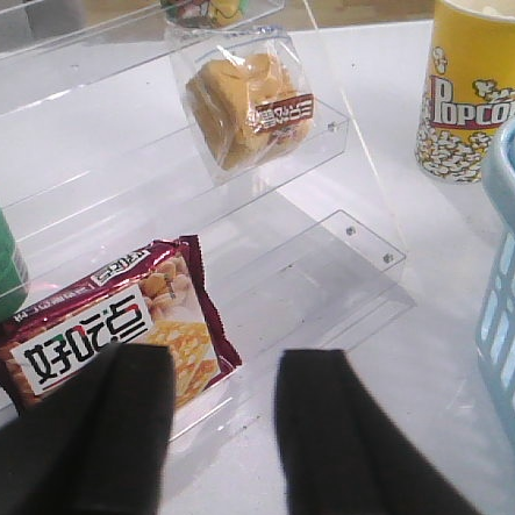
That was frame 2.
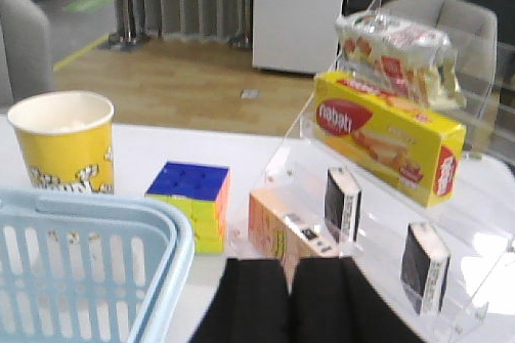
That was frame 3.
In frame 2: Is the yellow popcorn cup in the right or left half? Right.
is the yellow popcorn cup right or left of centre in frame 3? Left.
